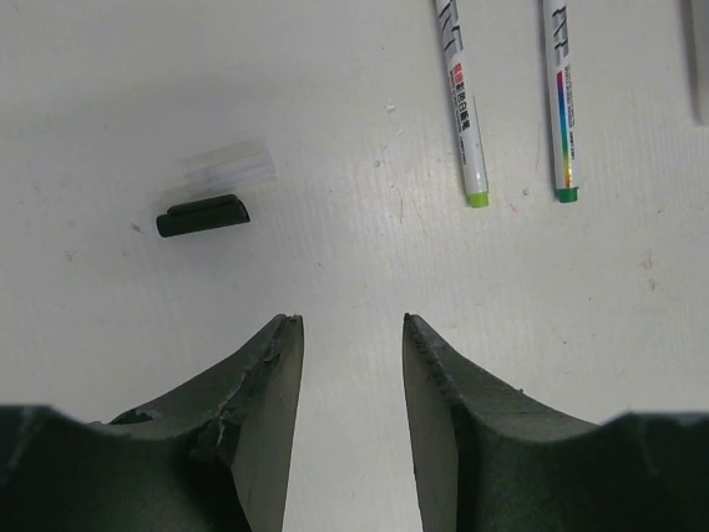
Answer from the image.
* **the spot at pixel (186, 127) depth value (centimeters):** 22.7
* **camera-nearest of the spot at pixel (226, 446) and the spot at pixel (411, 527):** spot at pixel (226, 446)
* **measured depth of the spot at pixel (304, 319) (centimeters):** 25.0
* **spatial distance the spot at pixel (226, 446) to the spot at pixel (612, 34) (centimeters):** 26.8
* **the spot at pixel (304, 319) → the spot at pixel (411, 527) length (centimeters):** 13.9
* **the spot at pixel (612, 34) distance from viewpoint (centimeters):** 24.1
